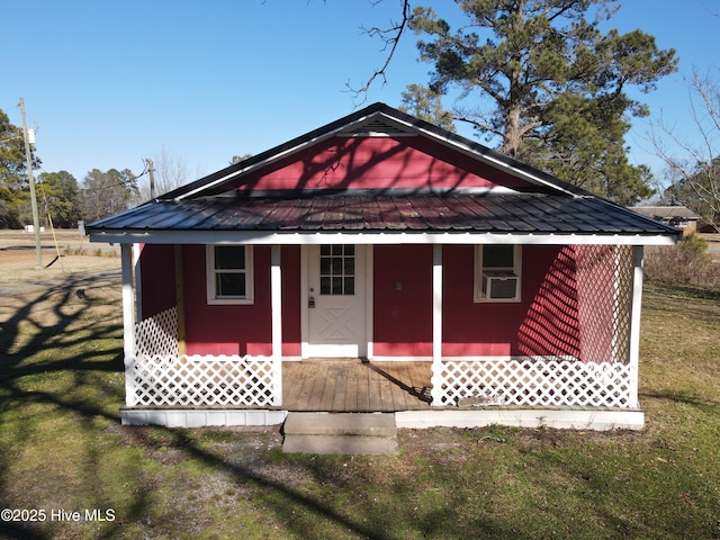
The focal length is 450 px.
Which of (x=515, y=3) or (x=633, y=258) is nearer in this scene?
(x=633, y=258)

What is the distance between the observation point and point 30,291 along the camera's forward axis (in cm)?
1666

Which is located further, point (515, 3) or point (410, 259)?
point (515, 3)

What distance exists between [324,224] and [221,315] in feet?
10.6

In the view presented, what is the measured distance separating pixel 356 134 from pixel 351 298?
112 inches

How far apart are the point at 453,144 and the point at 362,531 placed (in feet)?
19.0

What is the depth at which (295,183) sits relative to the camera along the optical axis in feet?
25.6

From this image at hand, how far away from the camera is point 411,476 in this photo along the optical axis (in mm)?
4871

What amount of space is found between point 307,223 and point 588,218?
12.5 ft

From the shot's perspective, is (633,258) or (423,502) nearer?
(423,502)

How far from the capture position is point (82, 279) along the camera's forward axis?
66.5 feet

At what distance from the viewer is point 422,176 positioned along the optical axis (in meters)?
7.79

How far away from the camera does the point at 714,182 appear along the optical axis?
1488 cm

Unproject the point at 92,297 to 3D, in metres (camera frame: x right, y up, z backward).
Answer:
(-9.29, -0.96, -15.79)

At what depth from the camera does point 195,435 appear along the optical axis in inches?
228

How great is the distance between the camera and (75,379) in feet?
26.0

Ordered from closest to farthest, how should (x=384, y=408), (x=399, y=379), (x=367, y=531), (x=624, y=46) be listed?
(x=367, y=531), (x=384, y=408), (x=399, y=379), (x=624, y=46)

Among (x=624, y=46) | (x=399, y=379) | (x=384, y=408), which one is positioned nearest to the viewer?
(x=384, y=408)

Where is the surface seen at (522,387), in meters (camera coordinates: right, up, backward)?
(2.36, -1.71, -6.59)

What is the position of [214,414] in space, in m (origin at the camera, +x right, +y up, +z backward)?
(-1.93, -1.91, -6.01)

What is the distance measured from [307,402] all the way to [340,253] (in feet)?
8.95

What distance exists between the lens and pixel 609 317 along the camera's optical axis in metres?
6.94

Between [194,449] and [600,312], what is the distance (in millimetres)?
6299
